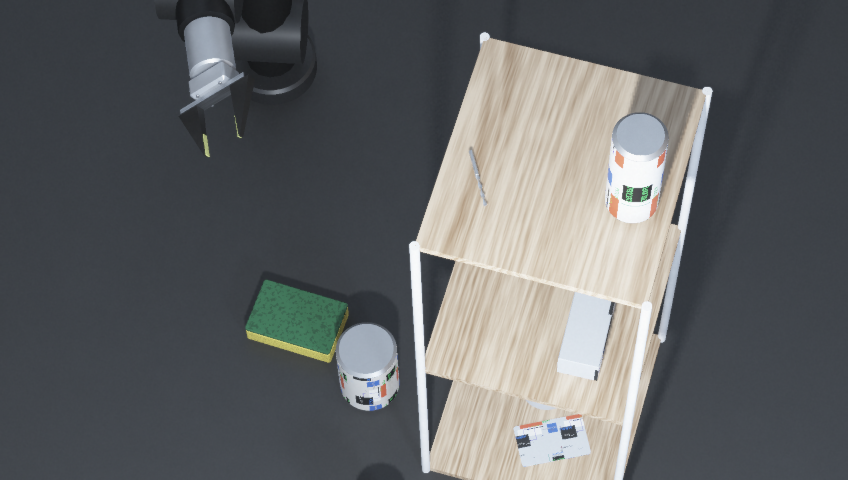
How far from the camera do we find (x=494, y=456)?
2722mm

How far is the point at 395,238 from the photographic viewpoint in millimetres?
2869

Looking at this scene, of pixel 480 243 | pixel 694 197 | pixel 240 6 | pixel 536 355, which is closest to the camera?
pixel 480 243

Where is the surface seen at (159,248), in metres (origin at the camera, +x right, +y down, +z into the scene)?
(-0.341, 0.011, 2.870)

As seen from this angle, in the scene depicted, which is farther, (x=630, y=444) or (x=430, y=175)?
(x=430, y=175)

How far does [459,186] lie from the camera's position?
220.8 cm

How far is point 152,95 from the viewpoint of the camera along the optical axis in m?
2.973

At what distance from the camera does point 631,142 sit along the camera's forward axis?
2074 millimetres

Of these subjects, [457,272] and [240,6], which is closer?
[457,272]

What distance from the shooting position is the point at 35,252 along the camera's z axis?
2.870 m

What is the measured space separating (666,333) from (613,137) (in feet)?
2.434

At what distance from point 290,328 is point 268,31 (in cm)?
38.6

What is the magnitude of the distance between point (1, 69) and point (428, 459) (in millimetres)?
818

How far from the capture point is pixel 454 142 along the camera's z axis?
2231mm

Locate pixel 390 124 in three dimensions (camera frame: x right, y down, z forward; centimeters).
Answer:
(-4.4, -15.3, 294.6)

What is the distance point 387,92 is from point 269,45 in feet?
0.631

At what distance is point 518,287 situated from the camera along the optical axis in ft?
8.172
